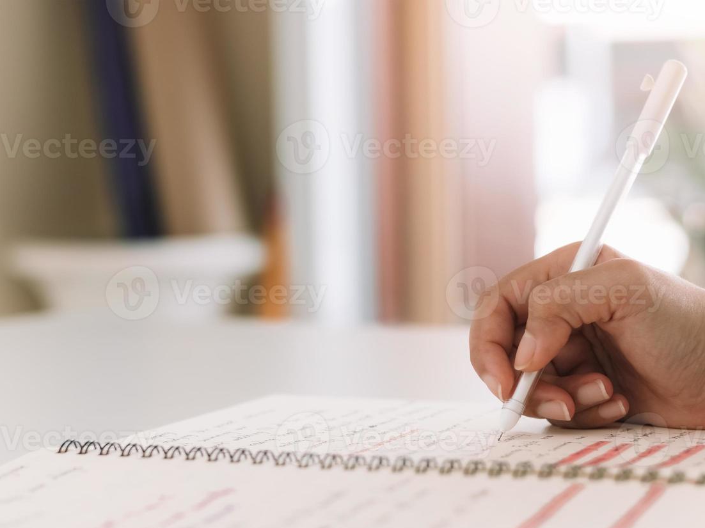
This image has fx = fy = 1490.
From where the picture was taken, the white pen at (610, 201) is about 544 millimeters away.
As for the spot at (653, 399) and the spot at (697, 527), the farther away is the spot at (653, 399).
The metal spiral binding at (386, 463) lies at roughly 464 millimeters from the camera.
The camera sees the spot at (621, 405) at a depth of 529 millimeters.
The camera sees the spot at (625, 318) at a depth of 522 millimeters.
